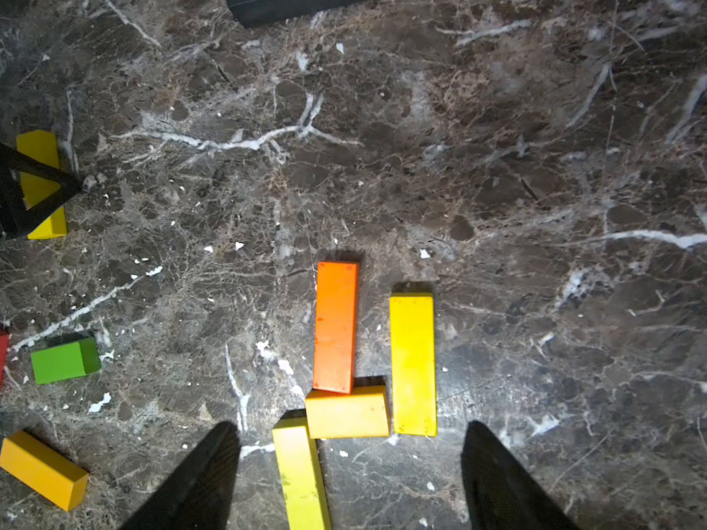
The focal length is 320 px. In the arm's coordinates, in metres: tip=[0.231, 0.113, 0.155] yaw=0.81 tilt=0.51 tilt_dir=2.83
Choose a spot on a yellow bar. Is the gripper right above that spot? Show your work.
Yellow bar: pixel (410, 305)
Where the gripper would land: (393, 326)
Gap right in the picture ~ 0.012 m
Gap up in the picture ~ 0.014 m
Picture right, in the arm's axes = (cos(yaw), sin(yaw)) = (cos(0.81), sin(0.81)) = (0.689, 0.724)
Picture up, in the arm's axes = (-sin(yaw), cos(yaw)) = (-0.724, 0.689)
Move = gap right * picture right + gap up * picture up = 0.012 * (0.689, 0.724) + 0.014 * (-0.724, 0.689) = (-0.002, 0.018) m
New position = tip + move = (0.231, 0.113) + (-0.002, 0.018) = (0.229, 0.131) m
Length of the move = sqrt((-0.002)**2 + 0.018**2) = 0.018 m
Lined up (within 0.02 m)? 0.018 < 0.02, so yes
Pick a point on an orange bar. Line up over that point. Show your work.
Orange bar: pixel (337, 275)
Where the gripper would land: (393, 326)
Gap right in the picture ~ -0.041 m
Gap up in the picture ~ 0.031 m
Picture right, in the arm's axes = (cos(yaw), sin(yaw)) = (cos(0.81), sin(0.81)) = (0.689, 0.724)
Picture up, in the arm's axes = (-sin(yaw), cos(yaw)) = (-0.724, 0.689)
Move = gap right * picture right + gap up * picture up = -0.041 * (0.689, 0.724) + 0.031 * (-0.724, 0.689) = (-0.051, -0.008) m
New position = tip + move = (0.231, 0.113) + (-0.051, -0.008) = (0.180, 0.105) m
Length of the move = sqrt((-0.051)**2 + (-0.008)**2) = 0.052 m
Lined up already (within 0.02 m)? 0.052 >= 0.02, so no
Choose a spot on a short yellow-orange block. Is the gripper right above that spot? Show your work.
Short yellow-orange block: pixel (30, 461)
Where the gripper would land: (393, 326)
Gap right in the picture ~ -0.342 m
Gap up in the picture ~ -0.142 m
Picture right, in the arm's axes = (cos(yaw), sin(yaw)) = (cos(0.81), sin(0.81)) = (0.689, 0.724)
Picture up, in the arm's axes = (-sin(yaw), cos(yaw)) = (-0.724, 0.689)
Move = gap right * picture right + gap up * picture up = -0.342 * (0.689, 0.724) + (-0.142) * (-0.724, 0.689) = (-0.133, -0.345) m
New position = tip + move = (0.231, 0.113) + (-0.133, -0.345) = (0.098, -0.232) m
Length of the move = sqrt((-0.133)**2 + (-0.345)**2) = 0.370 m
Lined up (within 0.02 m)? 0.370 >= 0.02, so no
